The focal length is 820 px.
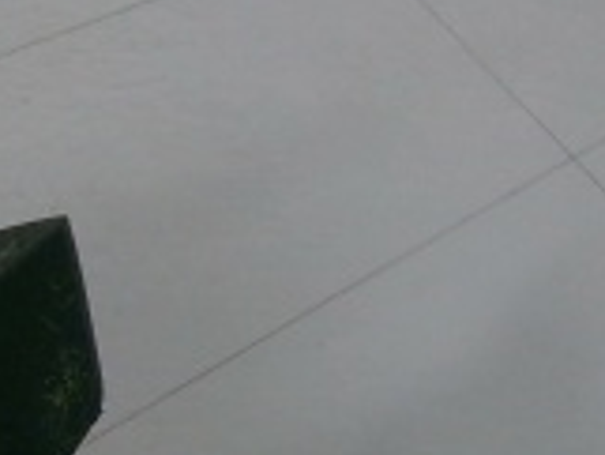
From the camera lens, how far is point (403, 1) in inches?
8.66

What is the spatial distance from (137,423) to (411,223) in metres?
0.071

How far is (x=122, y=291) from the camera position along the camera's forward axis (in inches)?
6.77

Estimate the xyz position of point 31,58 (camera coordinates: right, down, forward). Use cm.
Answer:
(-6.0, -3.8, 20.6)

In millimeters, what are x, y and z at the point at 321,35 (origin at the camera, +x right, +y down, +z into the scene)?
(6, -47, 212)

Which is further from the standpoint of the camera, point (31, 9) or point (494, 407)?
point (31, 9)

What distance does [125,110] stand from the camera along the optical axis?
19.8 cm

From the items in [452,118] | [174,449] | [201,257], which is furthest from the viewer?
[452,118]

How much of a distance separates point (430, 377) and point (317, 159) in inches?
2.30

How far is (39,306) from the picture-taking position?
8.5 cm

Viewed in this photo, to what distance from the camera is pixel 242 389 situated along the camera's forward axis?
160 millimetres

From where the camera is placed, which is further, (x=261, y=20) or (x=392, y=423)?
(x=261, y=20)

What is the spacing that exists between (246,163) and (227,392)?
55mm

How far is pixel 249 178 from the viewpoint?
188 millimetres

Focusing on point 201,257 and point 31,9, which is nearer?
point 201,257

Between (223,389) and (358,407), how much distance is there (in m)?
0.026

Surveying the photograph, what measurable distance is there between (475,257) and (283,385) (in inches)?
2.00

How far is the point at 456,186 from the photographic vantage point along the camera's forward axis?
18.7 cm

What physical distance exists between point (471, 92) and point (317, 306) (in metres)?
0.072

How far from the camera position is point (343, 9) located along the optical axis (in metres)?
0.218

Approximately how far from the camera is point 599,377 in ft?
0.525

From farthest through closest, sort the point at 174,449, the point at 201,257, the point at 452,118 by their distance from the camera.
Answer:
the point at 452,118
the point at 201,257
the point at 174,449

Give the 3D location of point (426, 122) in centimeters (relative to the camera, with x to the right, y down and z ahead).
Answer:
(3.0, -2.5, 19.7)
